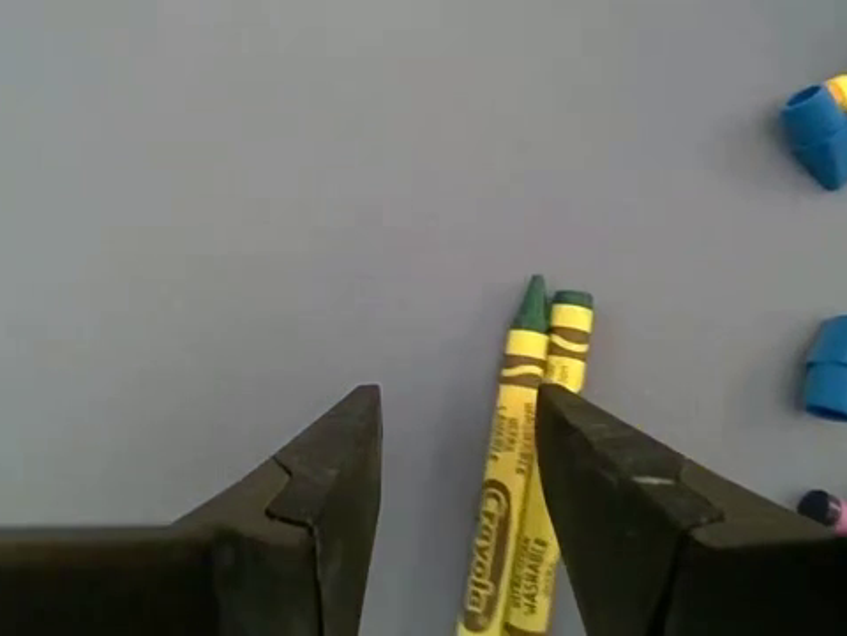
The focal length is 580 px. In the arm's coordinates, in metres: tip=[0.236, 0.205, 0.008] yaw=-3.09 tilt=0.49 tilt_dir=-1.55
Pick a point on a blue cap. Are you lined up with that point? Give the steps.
Blue cap: pixel (840, 359)
Spot straight below the gripper: (456, 409)
Offset right in the picture ≈ 0.084 m
Offset up in the picture ≈ 0.011 m
Picture right, in the arm's axes = (cos(yaw), sin(yaw)) = (cos(-3.09), sin(-3.09)) = (-0.999, -0.052)
Picture up, in the arm's axes = (-sin(yaw), cos(yaw)) = (0.052, -0.999)
Move = offset right × picture right + offset up × picture up = 0.084 × (-0.999, -0.052) + 0.011 × (0.052, -0.999) = (-0.083, -0.015) m
Goal = tip + move = (0.236, 0.205) + (-0.083, -0.015) = (0.153, 0.190) m
Distance to move = √((-0.083)² + (-0.015)²) = 0.084 m
Lined up (within 0.02 m)? 0.084 ≥ 0.02, so no
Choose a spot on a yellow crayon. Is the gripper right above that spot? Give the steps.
Yellow crayon: pixel (526, 343)
Spot straight below the gripper: (456, 409)
Offset right in the picture ≈ 0.015 m
Offset up in the picture ≈ 0.013 m
Picture right, in the arm's axes = (cos(yaw), sin(yaw)) = (cos(-3.09), sin(-3.09)) = (-0.999, -0.052)
Picture up, in the arm's axes = (-sin(yaw), cos(yaw)) = (0.052, -0.999)
Move = offset right × picture right + offset up × picture up = 0.015 × (-0.999, -0.052) + 0.013 × (0.052, -0.999) = (-0.014, -0.014) m
Goal = tip + move = (0.236, 0.205) + (-0.014, -0.014) = (0.222, 0.191) m
Distance to move = √((-0.014)² + (-0.014)²) = 0.01980 m
Lined up (within 0.02 m)? 0.01980 < 0.02, so yes
